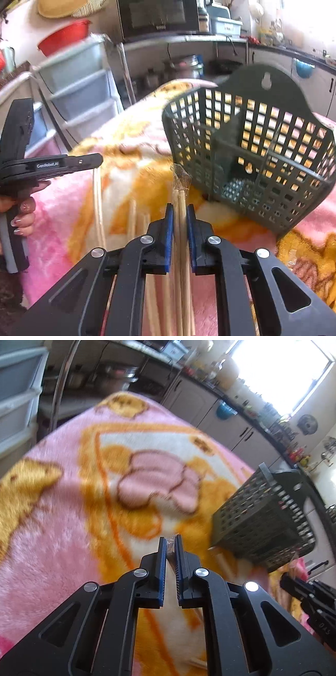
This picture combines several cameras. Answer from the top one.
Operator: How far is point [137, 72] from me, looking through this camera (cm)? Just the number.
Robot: 99
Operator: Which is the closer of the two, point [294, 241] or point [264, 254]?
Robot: point [264, 254]
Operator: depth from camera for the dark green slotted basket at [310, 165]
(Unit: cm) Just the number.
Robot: 13
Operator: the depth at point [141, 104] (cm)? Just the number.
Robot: 48
